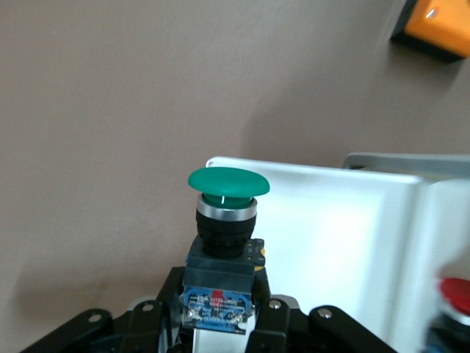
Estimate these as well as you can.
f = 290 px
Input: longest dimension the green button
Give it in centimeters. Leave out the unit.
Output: 3.8
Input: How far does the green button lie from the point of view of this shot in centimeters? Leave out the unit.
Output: 13.3
